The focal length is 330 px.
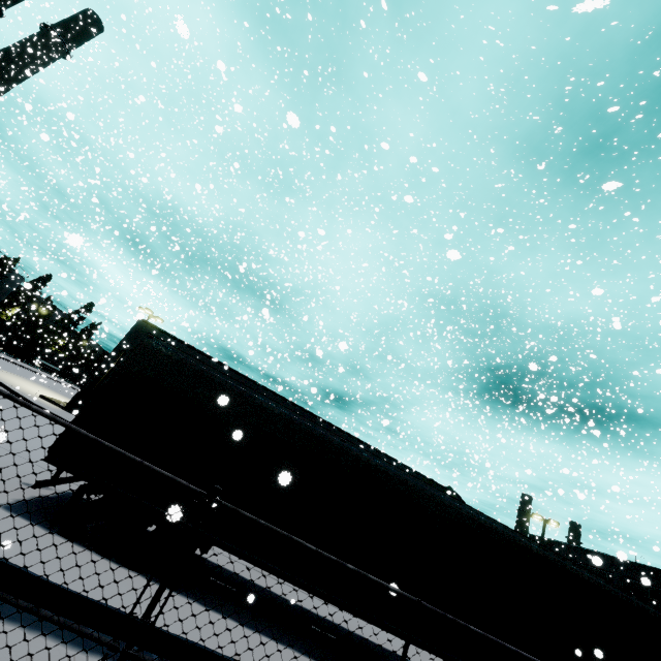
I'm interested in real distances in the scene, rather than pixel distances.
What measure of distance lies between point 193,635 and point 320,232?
6462 millimetres

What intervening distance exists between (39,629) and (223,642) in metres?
2.41

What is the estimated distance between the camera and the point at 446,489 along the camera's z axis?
93.8ft

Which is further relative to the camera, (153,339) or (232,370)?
(232,370)

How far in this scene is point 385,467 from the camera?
7488 mm

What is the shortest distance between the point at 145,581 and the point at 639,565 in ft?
236

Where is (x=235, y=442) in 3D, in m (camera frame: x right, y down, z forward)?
(-1.96, 2.32, 6.85)

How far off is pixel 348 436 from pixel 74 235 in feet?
85.0

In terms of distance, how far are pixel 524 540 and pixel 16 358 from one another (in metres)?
75.4

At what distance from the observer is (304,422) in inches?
289

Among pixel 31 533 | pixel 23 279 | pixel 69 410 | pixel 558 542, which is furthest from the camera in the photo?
pixel 23 279

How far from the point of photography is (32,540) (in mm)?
5043

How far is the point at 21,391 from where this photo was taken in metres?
20.2

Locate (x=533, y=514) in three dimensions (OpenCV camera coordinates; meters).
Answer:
(18.71, 17.00, 30.47)

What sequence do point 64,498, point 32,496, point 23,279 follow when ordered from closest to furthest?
point 32,496, point 64,498, point 23,279

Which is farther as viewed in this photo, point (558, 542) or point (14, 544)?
point (558, 542)

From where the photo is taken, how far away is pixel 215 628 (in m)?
5.30

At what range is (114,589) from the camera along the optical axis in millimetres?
4895

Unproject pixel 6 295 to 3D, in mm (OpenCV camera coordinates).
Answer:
(-66864, -7145, 68250)

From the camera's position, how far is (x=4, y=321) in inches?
1933

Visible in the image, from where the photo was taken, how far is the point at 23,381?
2692 centimetres

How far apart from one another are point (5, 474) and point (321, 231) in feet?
27.3

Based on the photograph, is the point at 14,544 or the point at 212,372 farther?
the point at 212,372
